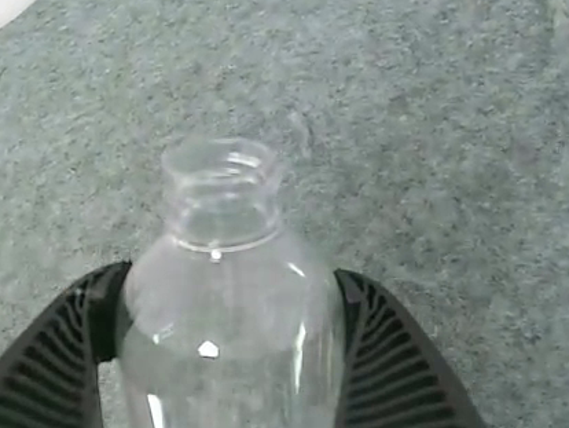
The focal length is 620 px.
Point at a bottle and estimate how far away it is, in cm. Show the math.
Position in the image: (231, 322)
Opposite edges: (118, 322), (344, 322)
Span in the image = 344 - 118 = 226 px
Real span ~ 4.3 cm
Depth = focal length * real span / span in the image = 620 * 4.3 / 226 = 11.8 cm
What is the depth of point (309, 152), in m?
0.318
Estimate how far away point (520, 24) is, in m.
0.319
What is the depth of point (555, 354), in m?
0.234
